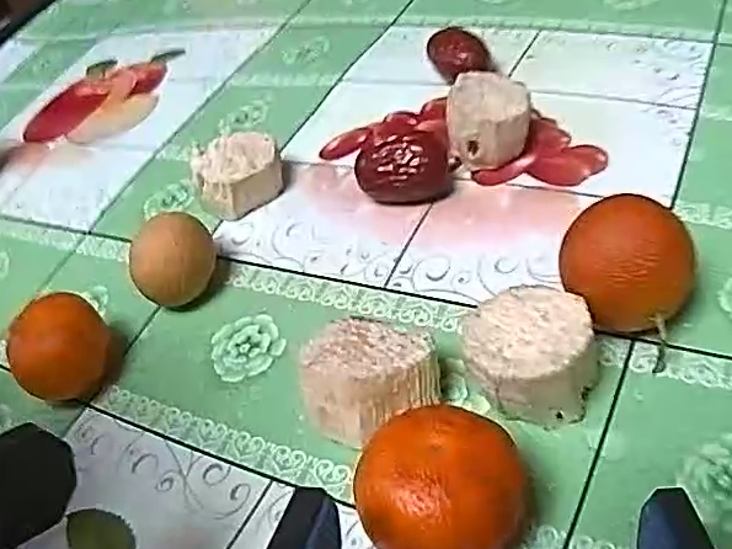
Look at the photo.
Question: Imagine someone sliding the beige cut chunk seen at (363, 373) over to the pale cylindrical chunk seen at (486, 106). Right or left, in the image?
Answer: Right.

Question: From what you can see, is the pale cylindrical chunk seen at (486, 106) too wide to fit between fingers opened to 1 cm? Yes or no?
Answer: Yes.

Question: which direction in depth does the pale cylindrical chunk seen at (486, 106) travel to get to the orange seen at (439, 484): farther from the camera or closer to it?
Answer: Closer.

Question: Tell me whether the beige cut chunk seen at (363, 373) needs to go down or up in the image to reach the pale cylindrical chunk seen at (486, 106).
Answer: Up.

